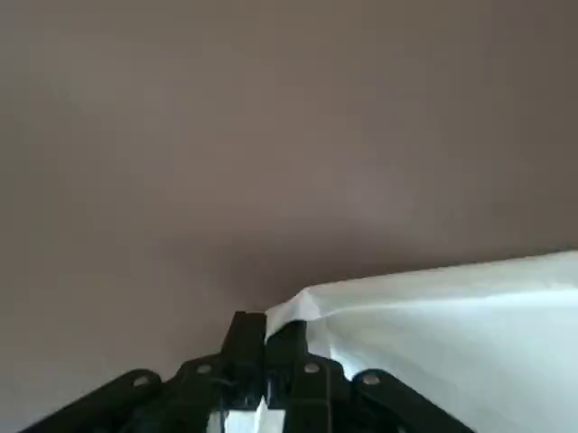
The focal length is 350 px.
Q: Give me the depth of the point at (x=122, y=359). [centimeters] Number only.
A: 20.4
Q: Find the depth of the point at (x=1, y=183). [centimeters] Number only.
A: 22.6
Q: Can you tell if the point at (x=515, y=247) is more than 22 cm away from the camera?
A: No.
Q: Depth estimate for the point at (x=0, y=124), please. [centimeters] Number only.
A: 22.9
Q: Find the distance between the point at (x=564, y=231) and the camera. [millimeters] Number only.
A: 157
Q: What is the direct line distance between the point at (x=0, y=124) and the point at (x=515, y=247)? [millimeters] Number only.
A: 313
